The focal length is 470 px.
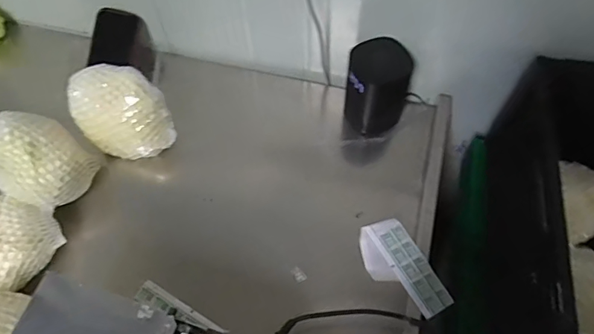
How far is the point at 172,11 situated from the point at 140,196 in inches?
13.01

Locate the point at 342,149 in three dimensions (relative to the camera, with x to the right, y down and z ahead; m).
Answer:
(0.090, -0.033, 0.921)

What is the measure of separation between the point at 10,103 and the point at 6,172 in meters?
0.375

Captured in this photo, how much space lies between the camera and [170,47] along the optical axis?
91.8 centimetres

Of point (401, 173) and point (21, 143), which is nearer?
point (21, 143)

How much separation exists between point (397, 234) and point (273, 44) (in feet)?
1.310

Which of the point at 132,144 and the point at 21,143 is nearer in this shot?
the point at 21,143

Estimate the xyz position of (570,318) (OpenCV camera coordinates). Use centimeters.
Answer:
(29.3, 16.2, 49.1)

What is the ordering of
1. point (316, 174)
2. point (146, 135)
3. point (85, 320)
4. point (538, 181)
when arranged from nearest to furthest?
point (85, 320)
point (538, 181)
point (146, 135)
point (316, 174)

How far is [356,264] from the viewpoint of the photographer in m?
0.733

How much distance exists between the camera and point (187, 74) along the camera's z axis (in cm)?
92.0

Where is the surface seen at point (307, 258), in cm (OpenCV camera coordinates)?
(1.7, 14.9, 76.3)

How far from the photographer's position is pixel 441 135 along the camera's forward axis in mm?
793

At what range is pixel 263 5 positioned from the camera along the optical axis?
782mm

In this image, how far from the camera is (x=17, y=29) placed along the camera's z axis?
969 millimetres

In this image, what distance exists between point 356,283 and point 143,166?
0.423m

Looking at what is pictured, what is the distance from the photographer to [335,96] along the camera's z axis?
0.896 meters

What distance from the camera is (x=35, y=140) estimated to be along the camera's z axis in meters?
0.702

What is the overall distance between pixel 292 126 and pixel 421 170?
0.275 meters

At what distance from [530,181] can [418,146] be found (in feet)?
0.737

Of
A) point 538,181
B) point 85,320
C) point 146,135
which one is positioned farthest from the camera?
point 146,135

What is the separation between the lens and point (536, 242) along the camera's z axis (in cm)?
59.0

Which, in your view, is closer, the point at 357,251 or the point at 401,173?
the point at 357,251
